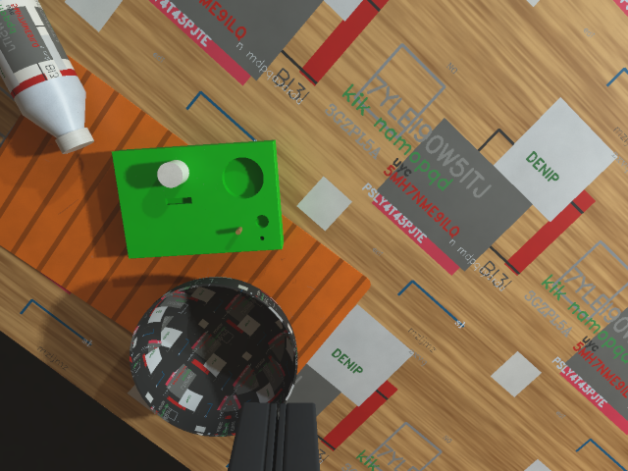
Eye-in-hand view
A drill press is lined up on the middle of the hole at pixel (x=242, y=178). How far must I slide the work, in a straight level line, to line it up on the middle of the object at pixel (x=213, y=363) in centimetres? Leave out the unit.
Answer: 16.9
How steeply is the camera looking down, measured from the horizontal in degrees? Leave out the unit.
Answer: 76
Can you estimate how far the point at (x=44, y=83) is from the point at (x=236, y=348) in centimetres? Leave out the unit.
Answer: 30.9
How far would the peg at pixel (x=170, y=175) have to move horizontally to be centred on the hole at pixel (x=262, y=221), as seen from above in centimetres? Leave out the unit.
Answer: 9.1
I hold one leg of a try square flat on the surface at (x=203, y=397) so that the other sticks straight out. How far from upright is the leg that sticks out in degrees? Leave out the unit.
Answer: 57
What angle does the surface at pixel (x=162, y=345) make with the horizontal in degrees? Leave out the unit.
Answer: 51
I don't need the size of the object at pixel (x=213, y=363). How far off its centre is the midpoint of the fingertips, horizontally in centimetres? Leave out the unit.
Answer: 17.5
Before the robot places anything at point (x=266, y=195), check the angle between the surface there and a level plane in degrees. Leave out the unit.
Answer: 0
